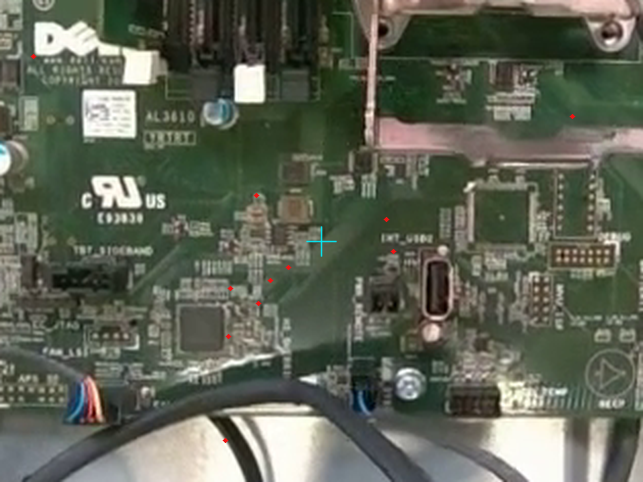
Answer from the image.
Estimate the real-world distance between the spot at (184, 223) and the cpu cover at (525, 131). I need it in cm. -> Estimated: 8.7 cm.
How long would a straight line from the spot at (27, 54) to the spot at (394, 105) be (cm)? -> 9.0 cm or so.
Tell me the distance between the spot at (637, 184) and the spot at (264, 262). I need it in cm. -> Best guess: 9.4 cm.
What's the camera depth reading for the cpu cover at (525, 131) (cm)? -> 19.3 cm from the camera.
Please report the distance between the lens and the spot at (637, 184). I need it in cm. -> About 19.2 cm.
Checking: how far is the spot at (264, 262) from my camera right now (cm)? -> Estimated at 20.4 cm.
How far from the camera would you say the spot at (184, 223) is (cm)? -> That's 20.5 cm.
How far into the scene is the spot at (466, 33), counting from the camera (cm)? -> The camera is 19.1 cm from the spot at (466, 33).
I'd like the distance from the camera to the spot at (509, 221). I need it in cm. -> 19.7 cm, roughly.
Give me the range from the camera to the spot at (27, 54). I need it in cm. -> It's roughly 20.3 cm from the lens.
